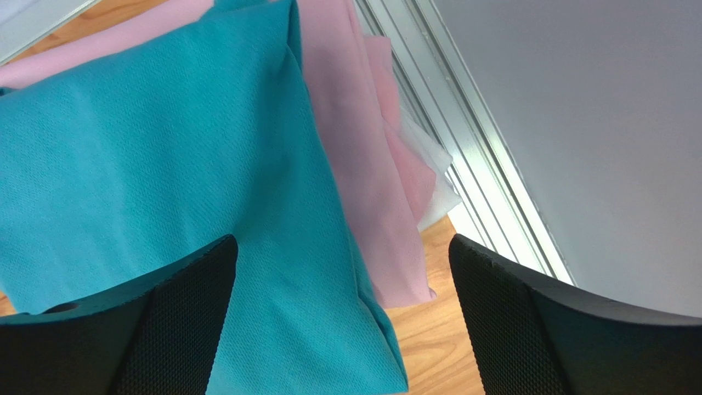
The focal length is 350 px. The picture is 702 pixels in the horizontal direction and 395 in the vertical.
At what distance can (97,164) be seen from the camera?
16.9 cm

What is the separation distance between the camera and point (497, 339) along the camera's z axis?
0.104 meters

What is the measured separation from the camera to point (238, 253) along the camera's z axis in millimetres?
164

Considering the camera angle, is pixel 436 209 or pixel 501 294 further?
pixel 436 209

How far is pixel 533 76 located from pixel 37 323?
8.67 inches

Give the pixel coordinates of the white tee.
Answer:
(443, 198)

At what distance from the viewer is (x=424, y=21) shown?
0.250 metres

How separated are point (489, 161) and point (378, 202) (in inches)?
4.80

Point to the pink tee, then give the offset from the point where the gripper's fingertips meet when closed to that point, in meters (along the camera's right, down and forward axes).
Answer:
[362,165], offset (0.009, -0.033, 0.036)

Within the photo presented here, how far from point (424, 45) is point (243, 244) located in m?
0.187

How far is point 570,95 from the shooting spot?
17.1 centimetres

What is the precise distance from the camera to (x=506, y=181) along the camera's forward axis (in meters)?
0.266

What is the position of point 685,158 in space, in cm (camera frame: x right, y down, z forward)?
(12.5, -1.4, 12.9)

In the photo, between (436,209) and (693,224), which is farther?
(436,209)

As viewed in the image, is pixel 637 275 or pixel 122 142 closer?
pixel 122 142

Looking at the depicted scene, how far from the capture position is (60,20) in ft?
0.760

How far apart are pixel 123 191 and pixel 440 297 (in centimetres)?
21.1

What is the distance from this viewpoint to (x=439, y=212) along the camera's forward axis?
24.6 cm

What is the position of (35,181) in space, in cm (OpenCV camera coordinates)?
(-15.7, -0.7, 17.6)
